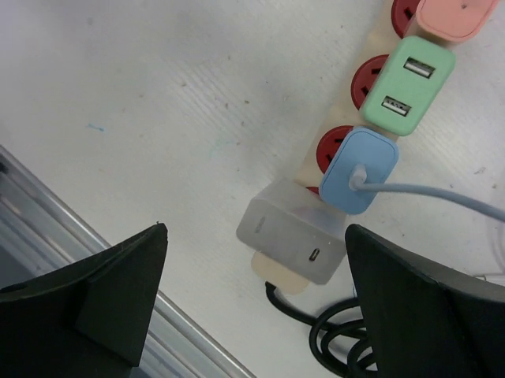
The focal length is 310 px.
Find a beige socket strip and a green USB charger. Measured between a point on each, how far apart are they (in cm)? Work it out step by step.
Beige socket strip: at (383, 39), depth ~ 17.8 cm
Green USB charger: at (414, 72), depth ~ 13.6 cm
Gap in the image plane ~ 3.6 cm
Depth gap = 17.8 - 13.6 = 4.2 cm
Distance = sqrt(gap in the image plane**2 + depth gap**2) = sqrt(3.6**2 + 4.2**2) = 5.5 cm
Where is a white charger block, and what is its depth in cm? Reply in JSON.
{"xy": [295, 228], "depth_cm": 15.6}
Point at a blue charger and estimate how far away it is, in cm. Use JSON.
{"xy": [365, 147], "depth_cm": 15.2}
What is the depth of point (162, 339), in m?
0.311
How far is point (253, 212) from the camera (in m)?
0.162
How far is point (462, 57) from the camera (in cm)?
19.4
